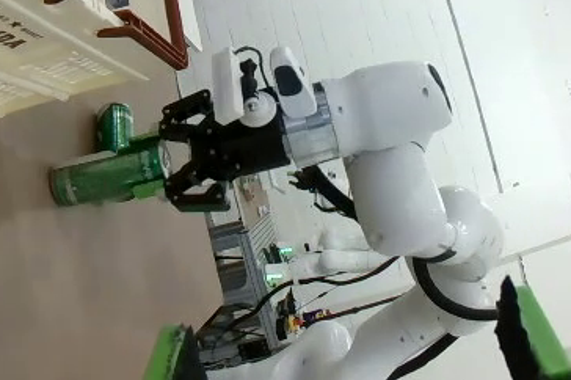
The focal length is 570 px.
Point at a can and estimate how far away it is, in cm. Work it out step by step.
Location: (118, 178)
Opposite edges: (104, 157), (115, 202)
Apparent size = √((115 − 104)² + (202 − 157)²) = 46 px
Actual size ≈ 5.0 cm
Distance from the camera = focal length × actual size ÷ apparent size = 570 × 5.0 ÷ 46 = 62.0 cm
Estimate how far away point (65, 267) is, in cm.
55.2
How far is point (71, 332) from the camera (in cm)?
52.2
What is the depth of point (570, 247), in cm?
403.5
